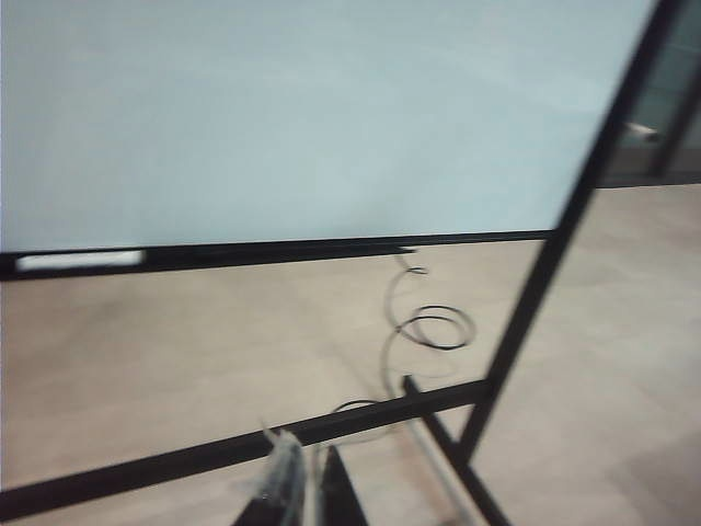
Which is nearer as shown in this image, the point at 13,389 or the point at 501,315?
the point at 13,389

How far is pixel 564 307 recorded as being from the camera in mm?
1924

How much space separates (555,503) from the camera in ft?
3.782

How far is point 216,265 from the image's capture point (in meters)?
0.555

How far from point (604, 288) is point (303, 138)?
1.916m

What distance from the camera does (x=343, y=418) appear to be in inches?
32.95

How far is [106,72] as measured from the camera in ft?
1.448

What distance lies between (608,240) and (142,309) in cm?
222.5

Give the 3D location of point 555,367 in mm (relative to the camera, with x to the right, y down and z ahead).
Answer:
(625, 330, 1591)

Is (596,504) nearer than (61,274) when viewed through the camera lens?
No

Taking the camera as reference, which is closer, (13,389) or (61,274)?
(61,274)

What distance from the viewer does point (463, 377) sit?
147.9 centimetres

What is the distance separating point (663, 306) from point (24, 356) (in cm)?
225.2

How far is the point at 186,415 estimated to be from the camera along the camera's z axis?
1.201 metres

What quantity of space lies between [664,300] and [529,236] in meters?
1.676

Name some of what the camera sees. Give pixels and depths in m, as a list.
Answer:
- whiteboard [273,111]: 0.517 m

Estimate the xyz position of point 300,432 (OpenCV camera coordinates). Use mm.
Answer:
(-96, 272, 806)

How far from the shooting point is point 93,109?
0.452 m
